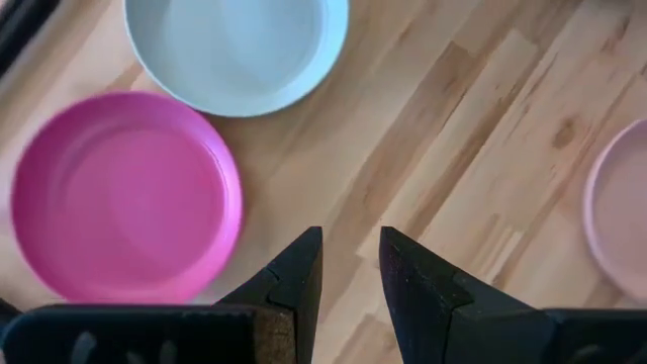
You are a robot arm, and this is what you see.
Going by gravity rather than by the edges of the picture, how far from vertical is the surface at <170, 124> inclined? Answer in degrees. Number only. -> 58
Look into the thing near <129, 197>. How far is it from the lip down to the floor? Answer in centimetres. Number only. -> 2.2
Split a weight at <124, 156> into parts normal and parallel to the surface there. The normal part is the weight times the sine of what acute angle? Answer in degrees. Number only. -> 86
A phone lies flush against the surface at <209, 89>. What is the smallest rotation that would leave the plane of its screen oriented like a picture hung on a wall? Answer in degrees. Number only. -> 59
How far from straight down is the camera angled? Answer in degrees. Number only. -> 3
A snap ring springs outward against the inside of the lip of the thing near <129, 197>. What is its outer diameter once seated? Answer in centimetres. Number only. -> 18.1
